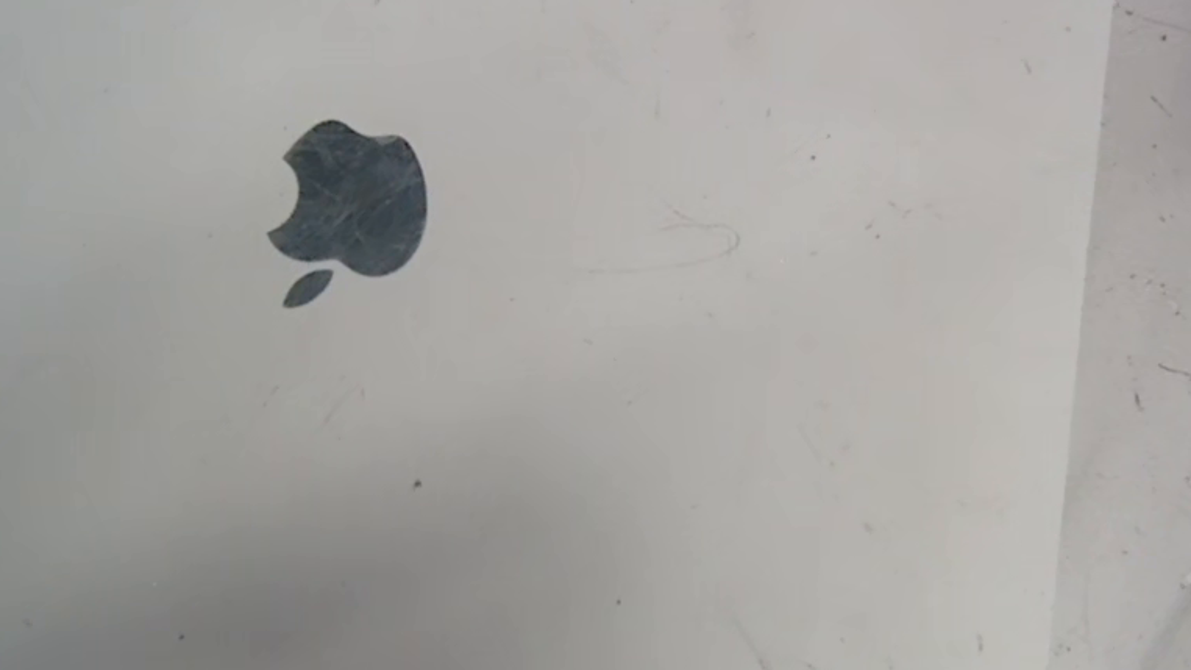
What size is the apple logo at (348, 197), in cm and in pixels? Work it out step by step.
Real size ≈ 2.7 cm
Edges: (297, 186), (427, 214)
Size in the image = sqrt((427 - 297)^2 + (214 - 186)^2) = 133 px
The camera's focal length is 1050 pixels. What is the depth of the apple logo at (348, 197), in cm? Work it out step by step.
Depth = focal length * real size / size in the image = 1050 * 2.7 / 133 = 21.3 cm
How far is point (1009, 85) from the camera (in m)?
0.230
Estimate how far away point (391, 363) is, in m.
0.206
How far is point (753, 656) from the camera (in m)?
0.200
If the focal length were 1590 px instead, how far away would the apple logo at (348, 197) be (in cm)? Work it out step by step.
Depth = focal length * real size / size in the image = 1590 * 2.7 / 133 = 32.3 cm
